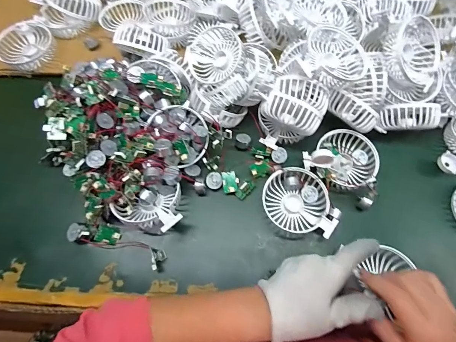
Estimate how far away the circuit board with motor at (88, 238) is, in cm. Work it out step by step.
Edge pixels: (68, 226), (166, 259)
True size ~ 13.4 cm
Apparent size = sqrt((166 - 68)**2 + (259 - 226)**2) = 103 px
Focal length ~ 290 px
Distance = focal length * true size / apparent size = 290 * 13.4 / 103 = 37.7 cm
